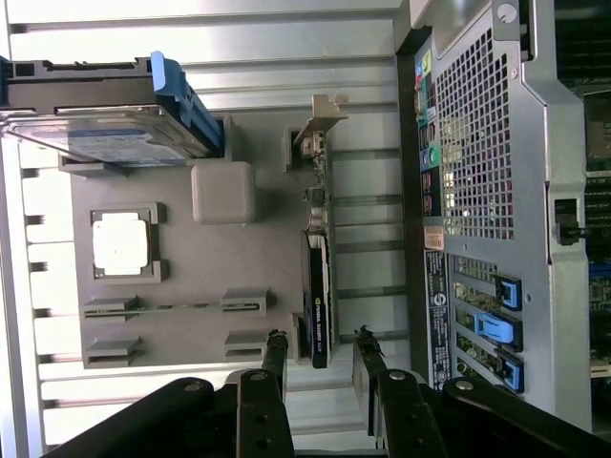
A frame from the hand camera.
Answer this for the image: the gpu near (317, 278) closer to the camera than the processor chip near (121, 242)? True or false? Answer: True
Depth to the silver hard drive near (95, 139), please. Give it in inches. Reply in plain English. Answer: In this image, the depth of the silver hard drive near (95, 139) is roughly 8.3 in.
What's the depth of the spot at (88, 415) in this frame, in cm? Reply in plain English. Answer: The depth of the spot at (88, 415) is 32.6 cm.
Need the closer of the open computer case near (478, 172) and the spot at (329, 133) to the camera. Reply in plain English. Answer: From the camera's viewpoint, the closer of the open computer case near (478, 172) and the spot at (329, 133) is the open computer case near (478, 172).
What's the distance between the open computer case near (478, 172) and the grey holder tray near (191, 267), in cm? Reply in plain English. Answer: The distance from the open computer case near (478, 172) to the grey holder tray near (191, 267) is 22.9 cm.
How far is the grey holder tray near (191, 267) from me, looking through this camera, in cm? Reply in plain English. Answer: From the viewpoint of this photo, the grey holder tray near (191, 267) is 31.6 cm away.
